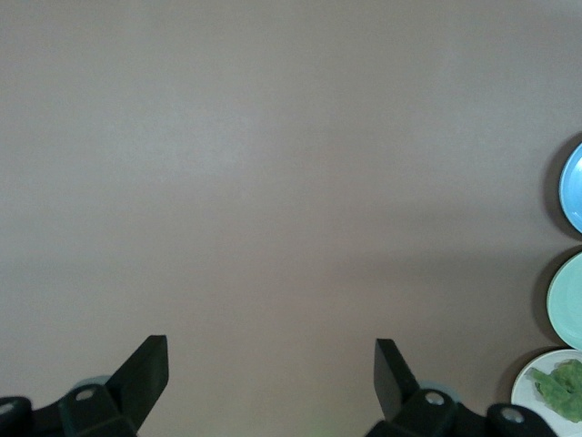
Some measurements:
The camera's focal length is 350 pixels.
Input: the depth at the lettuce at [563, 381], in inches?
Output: 24.7 in from the camera.
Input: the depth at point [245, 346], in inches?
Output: 26.0 in from the camera.
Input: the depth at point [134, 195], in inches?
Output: 24.7 in from the camera.
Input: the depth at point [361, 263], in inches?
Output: 24.8 in from the camera.
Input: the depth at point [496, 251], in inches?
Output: 24.3 in from the camera.
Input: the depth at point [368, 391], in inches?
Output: 26.1 in from the camera.
